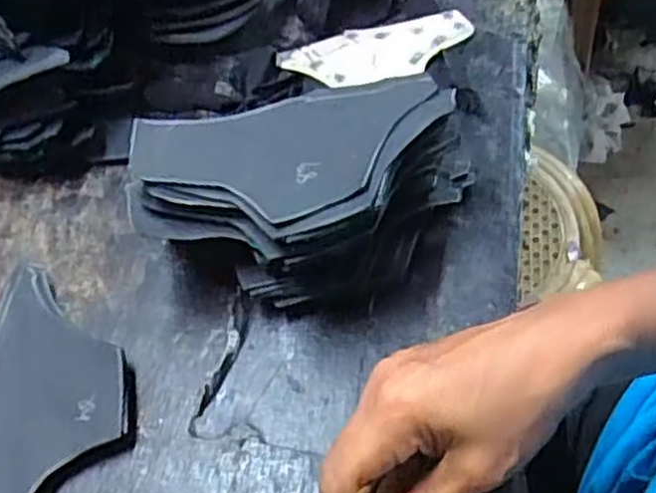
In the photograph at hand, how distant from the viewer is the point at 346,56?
523 mm

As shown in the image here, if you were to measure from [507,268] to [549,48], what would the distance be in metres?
0.943

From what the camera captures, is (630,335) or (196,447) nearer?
(630,335)

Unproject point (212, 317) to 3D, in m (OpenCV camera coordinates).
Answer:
(-0.060, 0.038, 0.413)

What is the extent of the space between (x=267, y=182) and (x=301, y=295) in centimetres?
6.4

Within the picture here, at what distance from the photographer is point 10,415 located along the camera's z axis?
381 millimetres

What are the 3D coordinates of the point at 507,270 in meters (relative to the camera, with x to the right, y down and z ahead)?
(0.099, 0.013, 0.401)

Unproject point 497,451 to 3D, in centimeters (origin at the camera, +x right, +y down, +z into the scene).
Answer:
(6.5, 7.9, 27.8)

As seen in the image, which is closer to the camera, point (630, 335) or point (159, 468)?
point (630, 335)

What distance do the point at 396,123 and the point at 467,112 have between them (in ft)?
0.355

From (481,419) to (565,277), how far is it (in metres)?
0.529

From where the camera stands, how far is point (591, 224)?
850mm

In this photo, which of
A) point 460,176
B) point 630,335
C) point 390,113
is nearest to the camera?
point 630,335

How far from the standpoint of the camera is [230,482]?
13.86 inches

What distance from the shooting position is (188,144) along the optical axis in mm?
384

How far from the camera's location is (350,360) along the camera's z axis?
1.257ft

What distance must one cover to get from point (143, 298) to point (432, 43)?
26.2 centimetres

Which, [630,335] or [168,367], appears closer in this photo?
[630,335]

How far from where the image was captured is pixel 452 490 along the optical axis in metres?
0.286

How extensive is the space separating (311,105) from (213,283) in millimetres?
111

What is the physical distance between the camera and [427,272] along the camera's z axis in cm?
40.7

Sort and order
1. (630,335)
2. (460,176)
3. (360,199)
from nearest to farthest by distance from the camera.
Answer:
(630,335), (360,199), (460,176)

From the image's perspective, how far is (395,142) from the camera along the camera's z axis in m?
0.375
